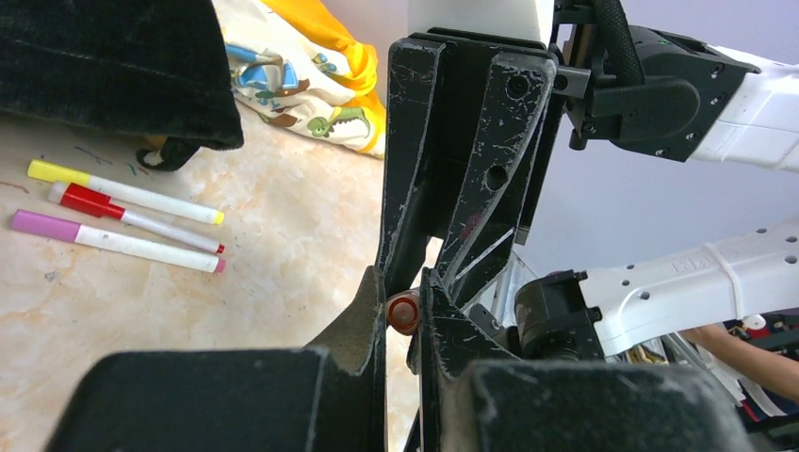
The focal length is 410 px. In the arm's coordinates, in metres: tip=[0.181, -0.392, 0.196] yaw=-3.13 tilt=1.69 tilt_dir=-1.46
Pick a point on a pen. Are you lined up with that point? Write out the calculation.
Pen: pixel (34, 223)
Spot straight below the gripper: (206, 437)
Error right in the image ≈ -0.141 m
Error up in the image ≈ 0.080 m
Image right, in the arm's axes = (cos(yaw), sin(yaw)) = (cos(-3.13), sin(-3.13)) = (-1.000, -0.012)
Image up, in the arm's axes = (-sin(yaw), cos(yaw)) = (0.012, -1.000)
Move = error right × image right + error up × image up = -0.141 × (-1.000, -0.012) + 0.080 × (0.012, -1.000) = (0.142, -0.078) m
New position = tip + move = (0.181, -0.392) + (0.142, -0.078) = (0.323, -0.470) m
Distance to move = √(0.142² + (-0.078)²) = 0.162 m
Lined up (within 0.02 m)? 0.162 ≥ 0.02, so no
